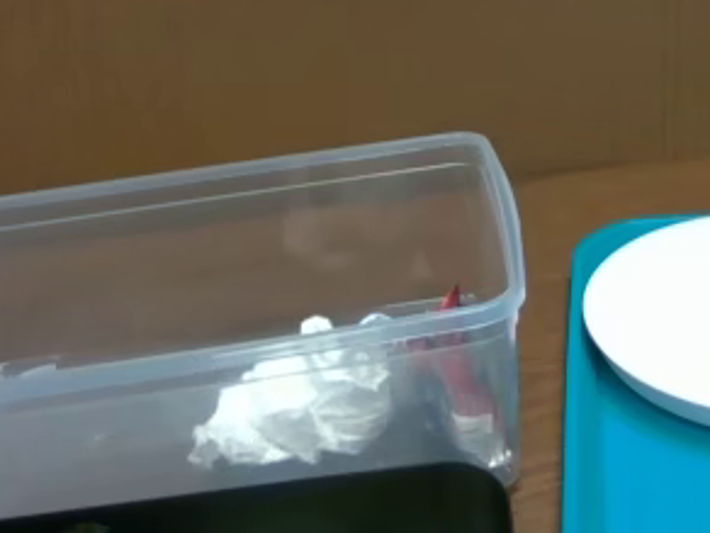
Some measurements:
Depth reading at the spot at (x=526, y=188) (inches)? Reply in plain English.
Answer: The estimated depth of the spot at (x=526, y=188) from the camera is 23.0 in.
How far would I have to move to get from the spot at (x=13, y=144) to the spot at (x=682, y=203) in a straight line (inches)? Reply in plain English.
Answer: Measured point to point, the spot at (x=13, y=144) and the spot at (x=682, y=203) are 19.4 in apart.
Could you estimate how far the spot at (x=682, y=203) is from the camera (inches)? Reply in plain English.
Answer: The spot at (x=682, y=203) has a depth from the camera of 20.4 in.
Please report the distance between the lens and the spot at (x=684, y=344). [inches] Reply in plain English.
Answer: The distance between the lens and the spot at (x=684, y=344) is 14.6 in.
